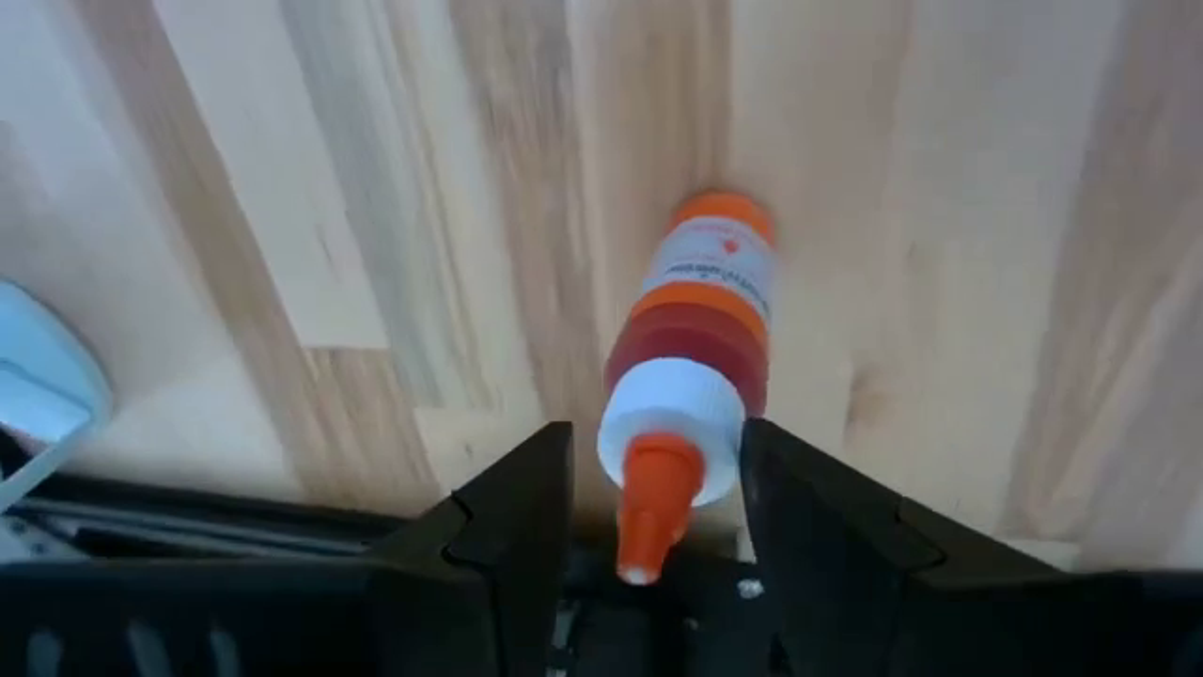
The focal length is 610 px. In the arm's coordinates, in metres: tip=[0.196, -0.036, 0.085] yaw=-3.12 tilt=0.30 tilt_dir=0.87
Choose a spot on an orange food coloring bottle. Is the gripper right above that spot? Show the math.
Orange food coloring bottle: at (694, 348)
Spot straight below the gripper: (661, 451)
Gap right in the image ~ 0.003 m
Gap up in the image ~ 0.016 m
Image right, in the arm's axes = (cos(yaw), sin(yaw)) = (cos(-3.12), sin(-3.12)) = (-1.000, -0.022)
Image up, in the arm's axes = (-sin(yaw), cos(yaw)) = (0.022, -1.000)
Move = gap right * image right + gap up * image up = 0.003 * (-1.000, -0.022) + 0.016 * (0.022, -1.000) = (-0.003, -0.016) m
Goal = tip + move = (0.196, -0.036) + (-0.003, -0.016) = (0.193, -0.052) m
Length of the move = sqrt((-0.003)**2 + (-0.016)**2) = 0.016 m
Lined up (within 0.02 m)? 0.016 < 0.02, so yes
